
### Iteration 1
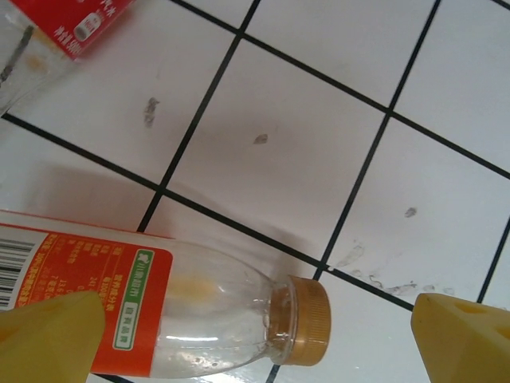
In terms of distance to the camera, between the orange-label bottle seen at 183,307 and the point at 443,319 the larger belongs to the orange-label bottle seen at 183,307.
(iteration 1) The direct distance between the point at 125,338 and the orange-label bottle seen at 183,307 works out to one inch.

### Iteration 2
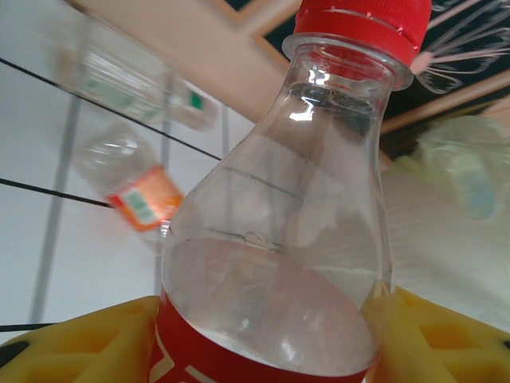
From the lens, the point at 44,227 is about nine inches away.
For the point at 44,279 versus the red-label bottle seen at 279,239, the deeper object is the point at 44,279.

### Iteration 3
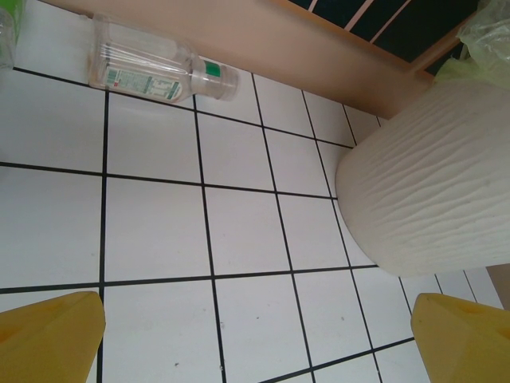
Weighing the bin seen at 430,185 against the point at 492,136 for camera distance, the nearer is the point at 492,136.
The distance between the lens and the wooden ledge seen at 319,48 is eighteen inches.
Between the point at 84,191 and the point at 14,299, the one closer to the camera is the point at 14,299.
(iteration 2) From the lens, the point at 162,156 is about fourteen inches away.

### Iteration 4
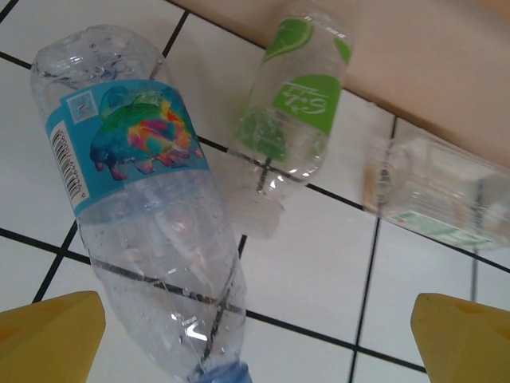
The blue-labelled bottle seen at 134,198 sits five inches from the camera.
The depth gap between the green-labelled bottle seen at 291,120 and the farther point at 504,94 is two inches.
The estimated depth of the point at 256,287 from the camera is eight inches.
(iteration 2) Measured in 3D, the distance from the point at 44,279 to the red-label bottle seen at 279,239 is nine inches.
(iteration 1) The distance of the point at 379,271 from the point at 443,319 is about four inches.
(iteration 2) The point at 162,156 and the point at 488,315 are fifteen inches apart.
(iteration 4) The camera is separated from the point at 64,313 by three inches.
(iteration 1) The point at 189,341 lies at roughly five inches from the camera.
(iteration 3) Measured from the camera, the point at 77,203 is eleven inches away.
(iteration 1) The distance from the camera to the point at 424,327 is three inches.
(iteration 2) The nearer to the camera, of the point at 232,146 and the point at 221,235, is the point at 221,235.
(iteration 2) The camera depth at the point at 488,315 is twelve inches.
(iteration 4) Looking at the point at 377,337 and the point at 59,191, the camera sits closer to the point at 59,191.
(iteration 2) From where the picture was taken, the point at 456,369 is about two inches away.
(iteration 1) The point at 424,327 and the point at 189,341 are three inches apart.
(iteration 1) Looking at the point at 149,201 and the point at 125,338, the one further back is the point at 149,201.
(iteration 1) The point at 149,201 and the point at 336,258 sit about four inches from each other.
